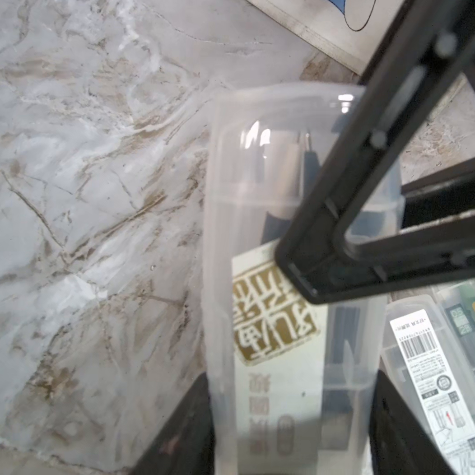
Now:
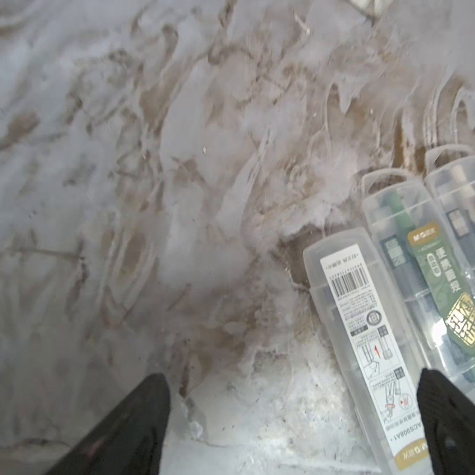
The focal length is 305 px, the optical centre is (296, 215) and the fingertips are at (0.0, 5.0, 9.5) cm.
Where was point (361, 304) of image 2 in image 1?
[431, 367]
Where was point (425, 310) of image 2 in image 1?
out of view
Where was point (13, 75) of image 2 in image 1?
[152, 163]
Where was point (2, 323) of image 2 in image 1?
[120, 357]
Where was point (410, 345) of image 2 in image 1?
out of view
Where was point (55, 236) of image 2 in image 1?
[168, 286]
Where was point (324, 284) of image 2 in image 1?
[394, 345]
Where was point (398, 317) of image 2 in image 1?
[468, 385]
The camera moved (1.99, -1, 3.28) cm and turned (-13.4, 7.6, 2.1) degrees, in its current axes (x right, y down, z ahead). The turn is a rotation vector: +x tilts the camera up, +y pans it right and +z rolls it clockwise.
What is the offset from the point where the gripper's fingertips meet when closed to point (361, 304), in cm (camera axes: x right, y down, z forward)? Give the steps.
Match in image 1: (431, 367)
Lens distortion: small, but non-square pixels can throw off triangulation
Depth ≈ 17.4 cm
Right of the camera ≈ 3.7 cm
Down from the camera ≈ 4.7 cm
Offset = (right, down, depth) - fingertips = (3.7, 4.7, 17.4) - (0.0, 5.0, 9.5) = (3.7, -0.3, 7.9) cm
Between the fingers? no
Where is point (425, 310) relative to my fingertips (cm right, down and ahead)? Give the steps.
Match in image 1: out of view, so can't triangulate
Depth ≈ 18.2 cm
Right of the camera ≈ 7.7 cm
Down from the camera ≈ 5.3 cm
Offset = (right, down, depth) - fingertips = (7.7, 5.3, 18.2) - (0.0, 5.0, 9.5) = (7.7, 0.3, 8.7) cm
Between the fingers? no
